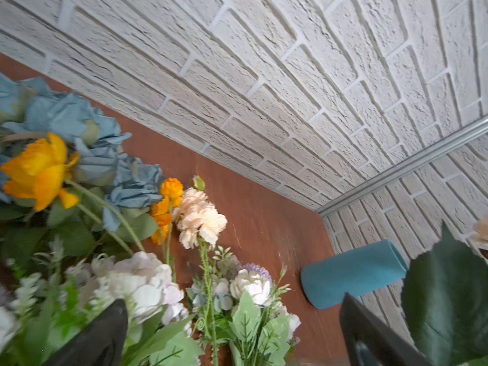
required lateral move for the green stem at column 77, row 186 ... left
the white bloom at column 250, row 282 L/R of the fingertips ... right
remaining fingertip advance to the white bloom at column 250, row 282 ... 14.5cm
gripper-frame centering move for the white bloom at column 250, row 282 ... right by 2.3cm / down by 15.5cm
